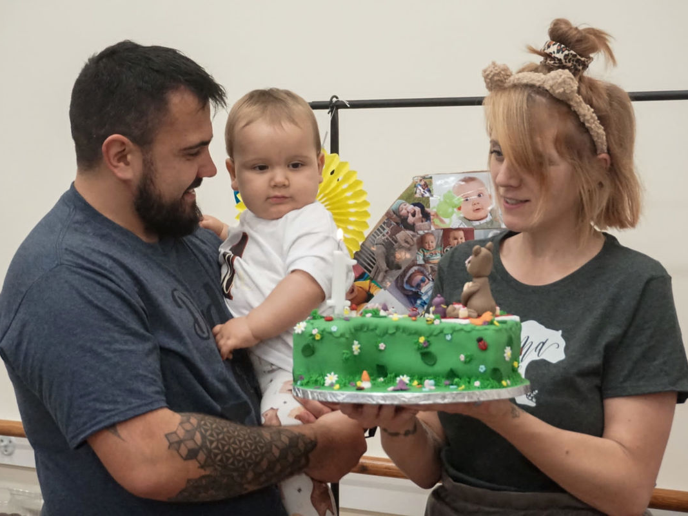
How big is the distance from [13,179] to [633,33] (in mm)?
2665

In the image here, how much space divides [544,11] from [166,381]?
198 centimetres

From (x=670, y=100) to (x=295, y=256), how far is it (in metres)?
1.69

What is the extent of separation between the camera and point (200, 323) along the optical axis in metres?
1.51

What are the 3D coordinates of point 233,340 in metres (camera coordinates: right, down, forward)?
(-0.22, 0.16, 1.54)

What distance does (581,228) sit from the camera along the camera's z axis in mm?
1461

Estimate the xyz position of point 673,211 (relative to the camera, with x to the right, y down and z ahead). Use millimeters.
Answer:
(1117, -156, 2661)

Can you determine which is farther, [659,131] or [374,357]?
[659,131]

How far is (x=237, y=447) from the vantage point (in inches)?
54.0

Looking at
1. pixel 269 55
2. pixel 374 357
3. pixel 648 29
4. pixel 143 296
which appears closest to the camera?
pixel 374 357

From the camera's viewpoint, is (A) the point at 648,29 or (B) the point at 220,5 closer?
(A) the point at 648,29

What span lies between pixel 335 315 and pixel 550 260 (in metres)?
0.48

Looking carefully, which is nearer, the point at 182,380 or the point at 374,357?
the point at 374,357

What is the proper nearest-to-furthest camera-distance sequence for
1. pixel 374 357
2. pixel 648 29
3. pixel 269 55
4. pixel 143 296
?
1. pixel 374 357
2. pixel 143 296
3. pixel 648 29
4. pixel 269 55

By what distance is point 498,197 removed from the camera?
1.52 meters

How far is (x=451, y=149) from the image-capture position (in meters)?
2.92

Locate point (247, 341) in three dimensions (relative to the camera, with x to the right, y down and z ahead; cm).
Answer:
(-19, 16, 155)

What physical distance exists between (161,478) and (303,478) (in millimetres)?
389

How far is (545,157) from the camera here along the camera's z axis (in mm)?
1395

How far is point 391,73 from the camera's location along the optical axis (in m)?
2.98

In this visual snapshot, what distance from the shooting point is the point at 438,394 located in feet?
3.54

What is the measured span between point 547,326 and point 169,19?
249 cm

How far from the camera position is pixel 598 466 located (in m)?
1.29
